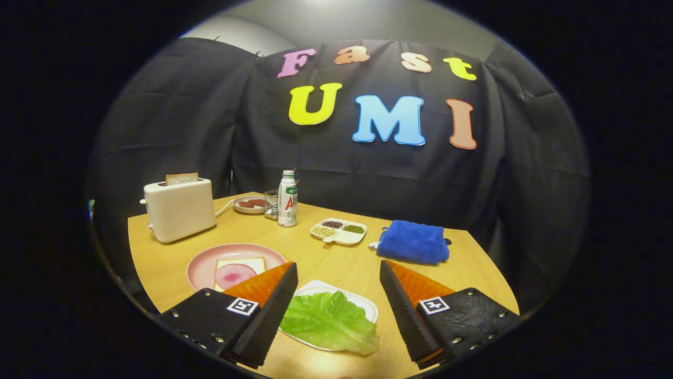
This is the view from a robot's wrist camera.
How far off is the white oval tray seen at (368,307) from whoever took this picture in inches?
8.1 inches, roughly.

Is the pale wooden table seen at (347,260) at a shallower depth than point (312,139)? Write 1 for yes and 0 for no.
1

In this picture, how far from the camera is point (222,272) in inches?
About 8.3 inches from the camera.

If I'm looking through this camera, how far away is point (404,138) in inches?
Somewhere near 27.0 inches.

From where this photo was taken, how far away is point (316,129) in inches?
About 31.4 inches.

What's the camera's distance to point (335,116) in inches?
30.1 inches from the camera.

